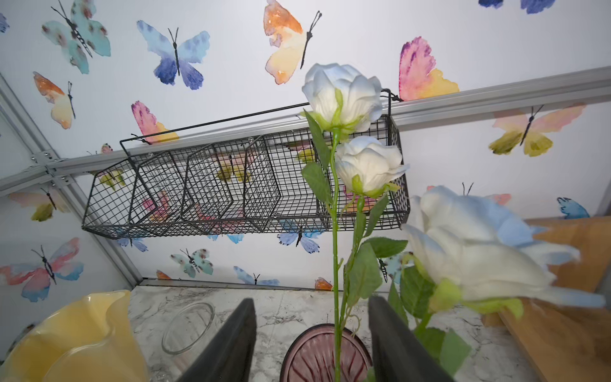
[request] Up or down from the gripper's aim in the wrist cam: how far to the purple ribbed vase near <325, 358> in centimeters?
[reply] 18.7 down
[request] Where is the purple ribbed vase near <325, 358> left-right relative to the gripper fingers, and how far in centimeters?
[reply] 2.0 right
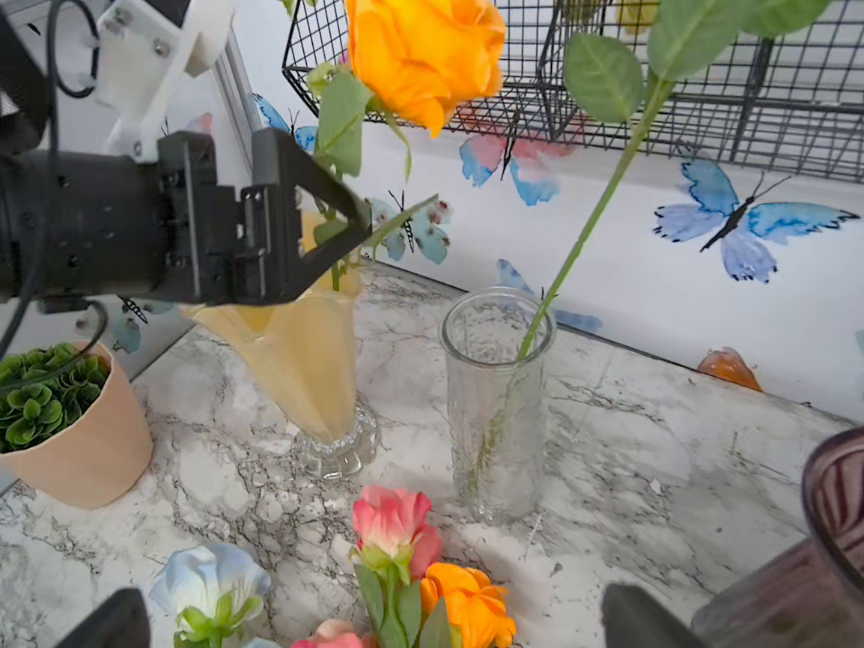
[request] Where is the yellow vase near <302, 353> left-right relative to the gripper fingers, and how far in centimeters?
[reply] 4.7 left
